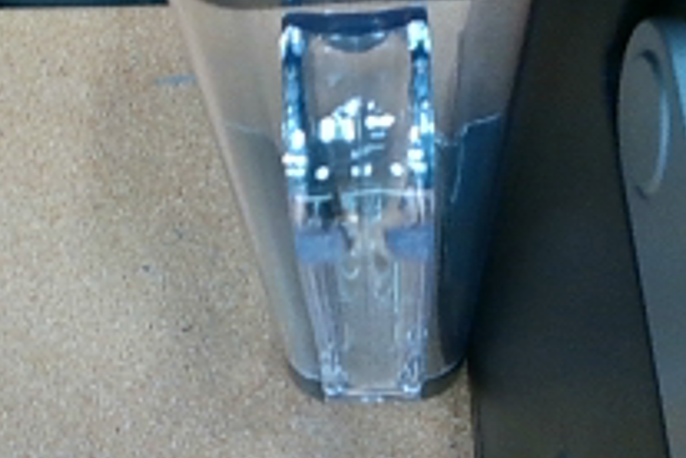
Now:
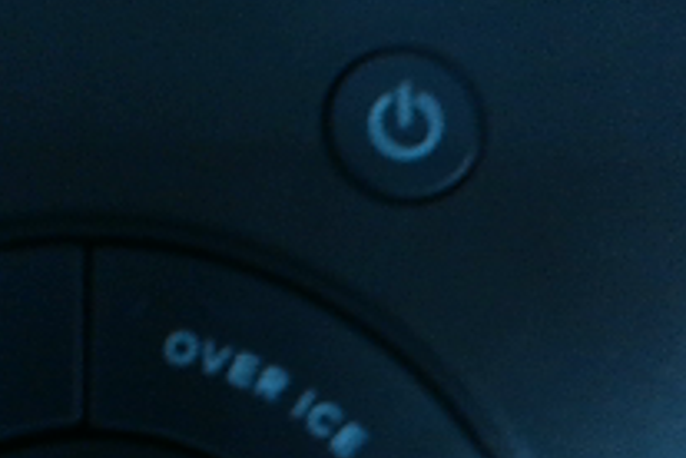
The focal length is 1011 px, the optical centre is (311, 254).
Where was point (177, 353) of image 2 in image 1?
out of view
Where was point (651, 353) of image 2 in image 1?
out of view
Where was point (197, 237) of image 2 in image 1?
out of view
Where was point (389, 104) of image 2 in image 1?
out of view
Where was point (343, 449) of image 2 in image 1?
out of view
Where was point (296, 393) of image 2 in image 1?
out of view
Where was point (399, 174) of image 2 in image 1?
out of view
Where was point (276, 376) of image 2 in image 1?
out of view
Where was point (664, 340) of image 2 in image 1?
out of view
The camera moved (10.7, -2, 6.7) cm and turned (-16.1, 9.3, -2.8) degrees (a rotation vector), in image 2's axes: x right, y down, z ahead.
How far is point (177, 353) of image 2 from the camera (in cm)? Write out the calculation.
In image 1: out of view, so can't triangulate
Estimated depth ≈ 7.1 cm
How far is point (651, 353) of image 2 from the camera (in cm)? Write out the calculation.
In image 1: out of view, so can't triangulate
Estimated depth ≈ 7.6 cm
